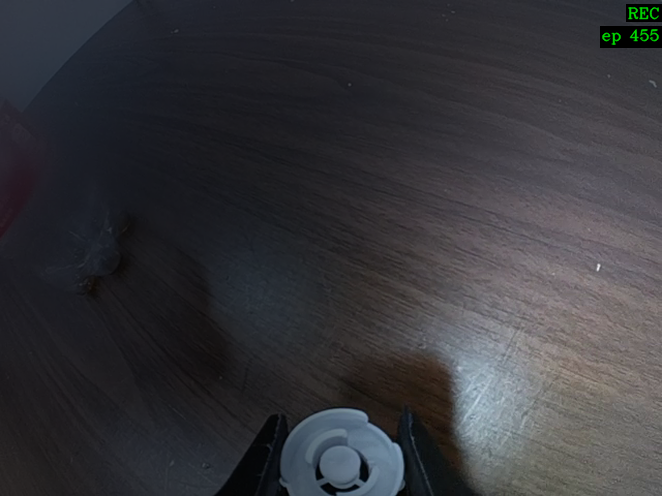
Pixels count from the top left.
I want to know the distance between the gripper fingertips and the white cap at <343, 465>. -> 1.8 centimeters
